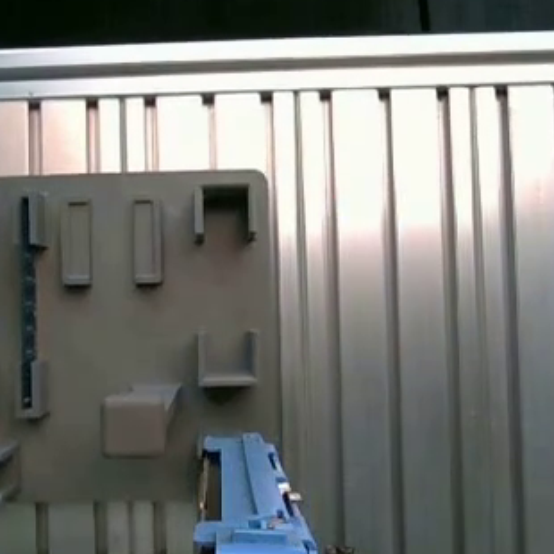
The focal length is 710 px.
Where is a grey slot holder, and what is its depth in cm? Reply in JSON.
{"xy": [61, 431], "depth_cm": 46.7}
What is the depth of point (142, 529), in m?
0.470
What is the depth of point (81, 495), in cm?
46.6
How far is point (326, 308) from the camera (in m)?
0.472
